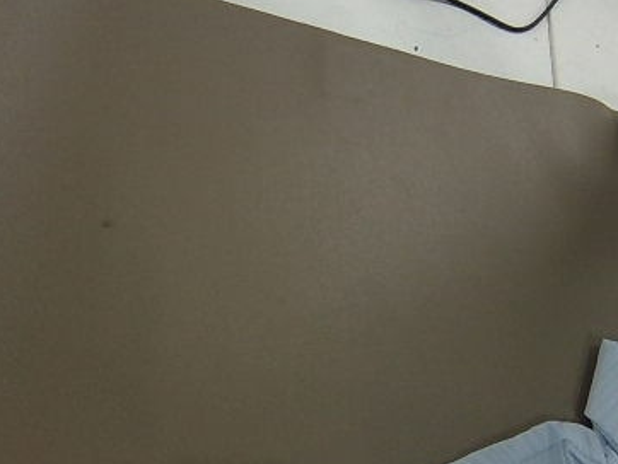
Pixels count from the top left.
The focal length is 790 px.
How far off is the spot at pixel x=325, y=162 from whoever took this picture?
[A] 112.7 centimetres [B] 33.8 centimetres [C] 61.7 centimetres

B

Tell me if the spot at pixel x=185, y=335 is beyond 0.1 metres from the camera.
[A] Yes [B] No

A

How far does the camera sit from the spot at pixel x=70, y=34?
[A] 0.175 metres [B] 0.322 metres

B

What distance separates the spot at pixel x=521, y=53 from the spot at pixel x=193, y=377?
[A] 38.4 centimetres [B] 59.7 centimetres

A

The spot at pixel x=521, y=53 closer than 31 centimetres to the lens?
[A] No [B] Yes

A

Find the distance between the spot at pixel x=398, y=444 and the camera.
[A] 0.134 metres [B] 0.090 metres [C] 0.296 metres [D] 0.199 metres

C

